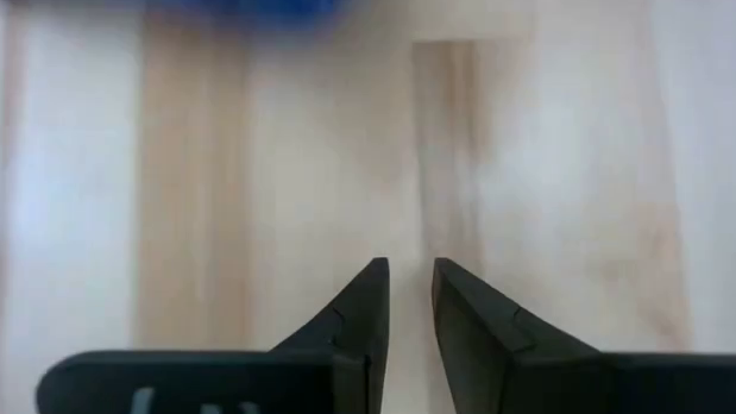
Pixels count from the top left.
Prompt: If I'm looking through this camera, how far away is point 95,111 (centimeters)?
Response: 12.9 centimeters.

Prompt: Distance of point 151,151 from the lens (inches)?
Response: 5.0 inches.

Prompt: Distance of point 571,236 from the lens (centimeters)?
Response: 12.4 centimeters.

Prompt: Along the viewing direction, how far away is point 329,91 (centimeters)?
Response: 12.9 centimeters.

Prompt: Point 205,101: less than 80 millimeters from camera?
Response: No.

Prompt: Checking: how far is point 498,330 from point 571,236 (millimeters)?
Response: 77 millimeters.

